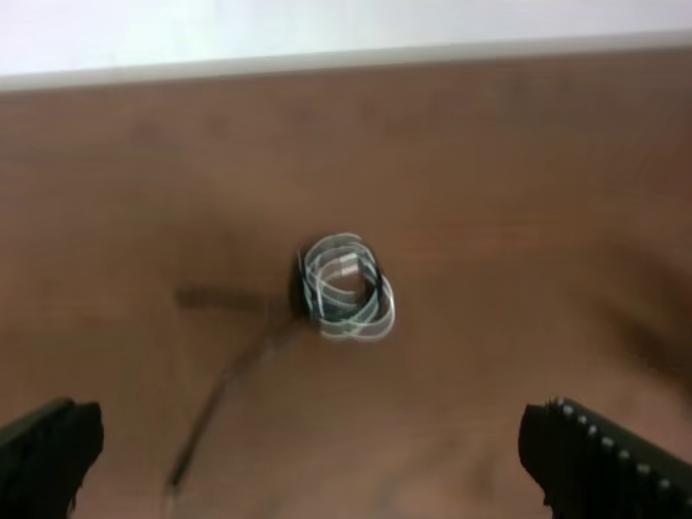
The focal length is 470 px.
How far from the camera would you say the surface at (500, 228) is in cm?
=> 57.3 cm.
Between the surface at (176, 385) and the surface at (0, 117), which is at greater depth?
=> The surface at (0, 117).
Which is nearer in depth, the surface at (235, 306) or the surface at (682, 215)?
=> The surface at (235, 306).
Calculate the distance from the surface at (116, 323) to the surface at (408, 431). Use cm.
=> 30.2 cm.
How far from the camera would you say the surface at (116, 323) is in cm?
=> 44.7 cm.
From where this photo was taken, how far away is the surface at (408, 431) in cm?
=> 44.2 cm.
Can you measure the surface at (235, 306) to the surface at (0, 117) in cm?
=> 39.1 cm.
